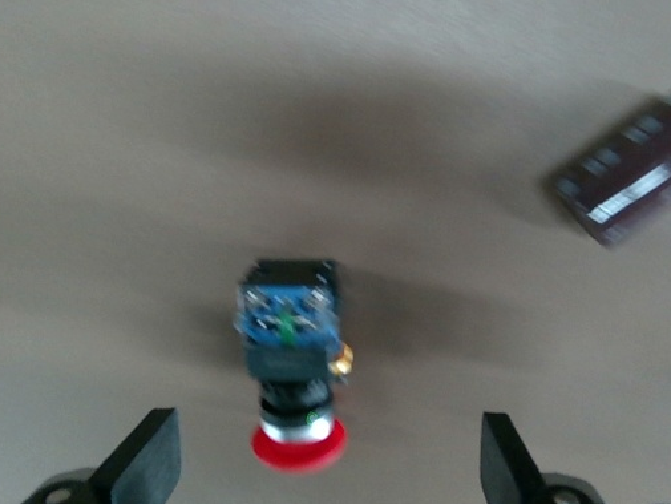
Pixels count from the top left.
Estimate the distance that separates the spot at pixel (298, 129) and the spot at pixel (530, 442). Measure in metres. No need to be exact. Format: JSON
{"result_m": 0.17}
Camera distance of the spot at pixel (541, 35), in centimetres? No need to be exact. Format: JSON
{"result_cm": 17}
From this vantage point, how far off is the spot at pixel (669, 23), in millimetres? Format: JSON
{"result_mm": 165}
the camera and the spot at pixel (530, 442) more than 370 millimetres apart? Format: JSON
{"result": false}
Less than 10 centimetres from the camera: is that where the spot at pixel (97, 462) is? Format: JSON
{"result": false}
